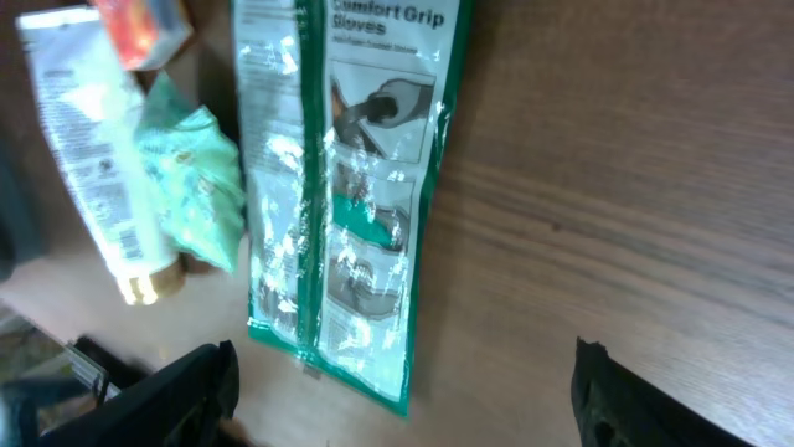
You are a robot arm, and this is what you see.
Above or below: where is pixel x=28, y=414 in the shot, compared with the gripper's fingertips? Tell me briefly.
In the shot, pixel x=28, y=414 is below the gripper's fingertips.
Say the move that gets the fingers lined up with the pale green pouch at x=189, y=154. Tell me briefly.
About 11 centimeters left and 1 centimeter up.
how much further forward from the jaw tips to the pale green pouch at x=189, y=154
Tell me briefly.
The pale green pouch at x=189, y=154: 15 centimeters.
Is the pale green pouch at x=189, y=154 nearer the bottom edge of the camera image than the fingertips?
No.
